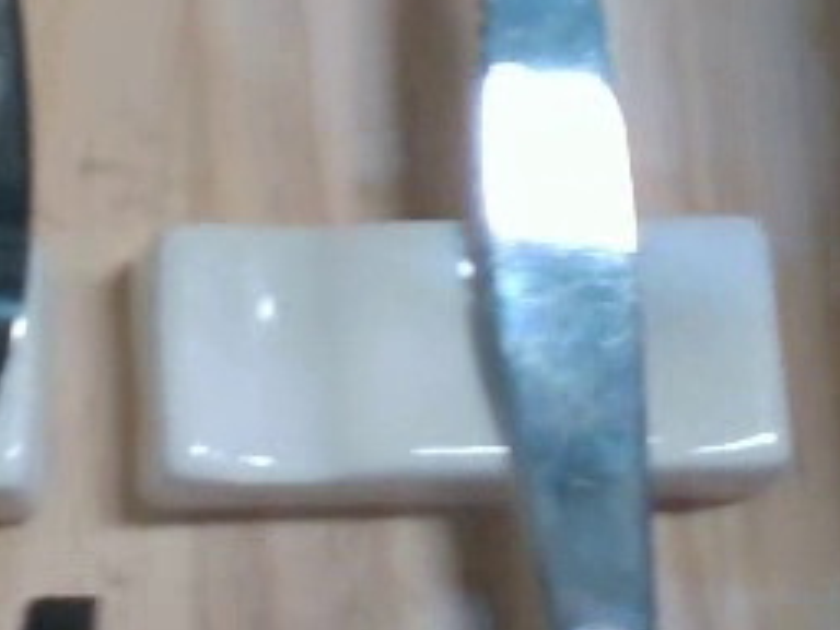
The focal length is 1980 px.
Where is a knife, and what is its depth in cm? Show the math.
Location: (552, 201)
Edges: (482, 354), (642, 343)
Apparent size = sqrt((642 - 482)^2 + (354 - 343)^2) = 160 px
True size: about 1.7 cm
Depth = focal length * true size / apparent size = 1980 * 1.7 / 160 = 21.0 cm
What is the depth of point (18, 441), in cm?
21.9
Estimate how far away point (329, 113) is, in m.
0.248
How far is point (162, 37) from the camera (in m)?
0.249
